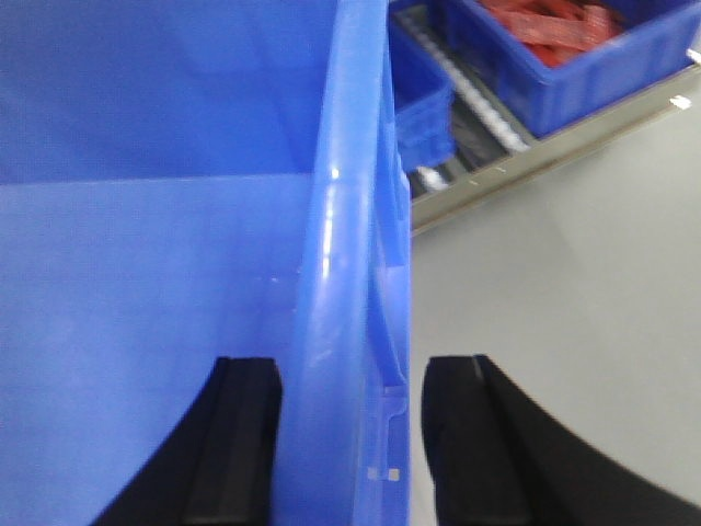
**For this image, determine the depth of the point at column 322, row 128. Give it in m.**
0.121

**As seen in the photo, which lies farther from the camera: the point at column 367, row 401 or the point at column 322, row 160?**
point at column 367, row 401

**What's the range from the camera to the point at column 208, row 233? Give it in m.**
0.320

